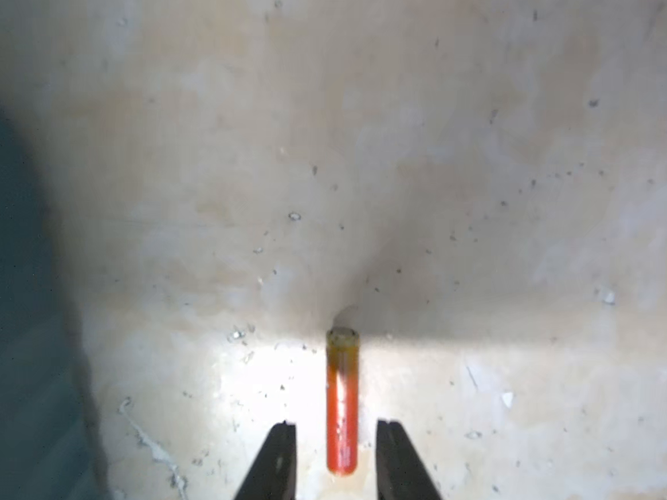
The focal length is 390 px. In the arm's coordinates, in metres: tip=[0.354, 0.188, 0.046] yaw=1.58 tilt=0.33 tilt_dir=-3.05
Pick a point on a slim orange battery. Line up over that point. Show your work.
Slim orange battery: at (344, 341)
Spot straight below the gripper: (321, 394)
Gap right in the image ≈ 0.007 m
Gap up in the image ≈ 0.017 m
Image right, in the arm's axes = (cos(yaw), sin(yaw)) = (cos(1.58), sin(1.58)) = (-0.009, 1.000)
Image up, in the arm's axes = (-sin(yaw), cos(yaw)) = (-1.000, -0.009)
Move = gap right × image right + gap up × image up = 0.007 × (-0.009, 1.000) + 0.017 × (-1.000, -0.009) = (-0.017, 0.007) m
New position = tip + move = (0.354, 0.188) + (-0.017, 0.007) = (0.337, 0.195) m
Length of the move = √((-0.017)² + 0.007²) = 0.018 m
Already lined up (within 0.02 m)? 0.018 < 0.02, so yes
